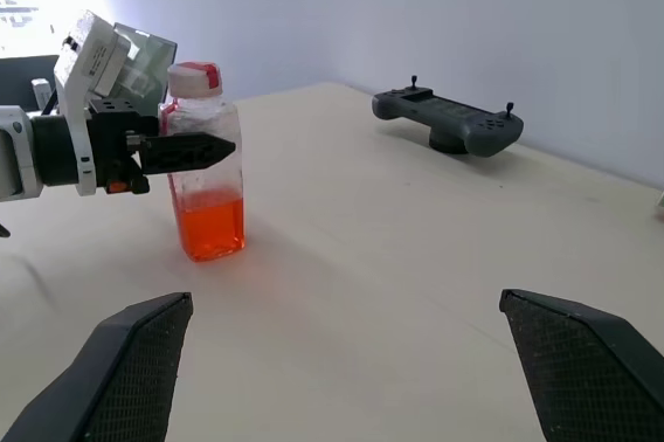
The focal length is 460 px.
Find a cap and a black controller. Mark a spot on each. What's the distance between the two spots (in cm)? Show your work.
Cap: at (194, 81), depth ≈ 33.7 cm
Black controller: at (462, 129), depth ≈ 57.1 cm
Difference across the image ≈ 28.0 cm
Depth difference = 57.1 - 33.7 = 23.4 cm
Total distance = √(difference across the image² + depth difference²) = √(28.0² + 23.4²) = 36.5 cm
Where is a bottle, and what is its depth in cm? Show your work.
Position in the image: (207, 195)
Edges: (189, 62), (221, 257)
Size in pixels = √((221 - 189)² + (257 - 62)²) = 198 px
Physical size ≈ 16.2 cm
Distance from the camera = focal length × physical size / size in pixels = 460 × 16.2 / 198 = 37.6 cm
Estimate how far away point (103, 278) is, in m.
0.392
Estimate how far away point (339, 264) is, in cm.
41.8
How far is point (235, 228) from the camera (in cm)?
40.8
